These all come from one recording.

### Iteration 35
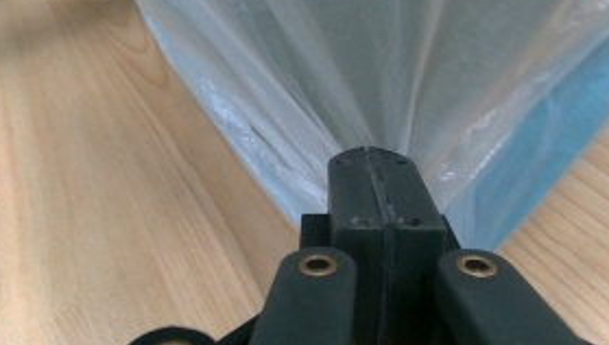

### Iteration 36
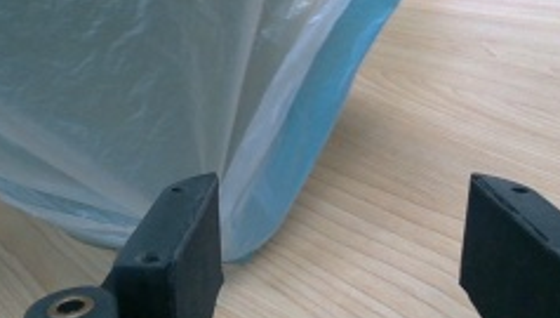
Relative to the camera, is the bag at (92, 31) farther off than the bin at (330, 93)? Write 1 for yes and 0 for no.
0
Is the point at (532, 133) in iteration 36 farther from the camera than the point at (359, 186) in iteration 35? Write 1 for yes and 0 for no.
1
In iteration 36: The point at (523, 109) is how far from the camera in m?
0.284 m
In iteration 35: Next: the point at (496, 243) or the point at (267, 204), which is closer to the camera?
The point at (496, 243)
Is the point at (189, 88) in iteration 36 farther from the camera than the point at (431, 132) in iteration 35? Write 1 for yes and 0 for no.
1
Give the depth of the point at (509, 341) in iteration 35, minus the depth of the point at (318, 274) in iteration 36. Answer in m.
-0.163 m
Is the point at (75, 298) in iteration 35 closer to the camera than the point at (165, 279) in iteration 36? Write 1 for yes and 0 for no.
0
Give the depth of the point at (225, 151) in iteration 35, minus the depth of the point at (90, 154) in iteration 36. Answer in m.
0.034 m
